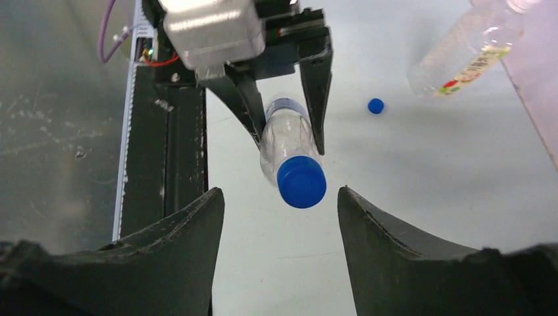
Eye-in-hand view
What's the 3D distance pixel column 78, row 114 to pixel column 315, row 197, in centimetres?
46.7
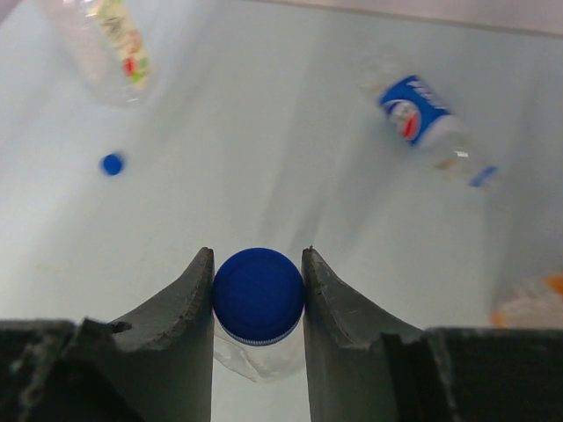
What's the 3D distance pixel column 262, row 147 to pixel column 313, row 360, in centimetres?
43.7
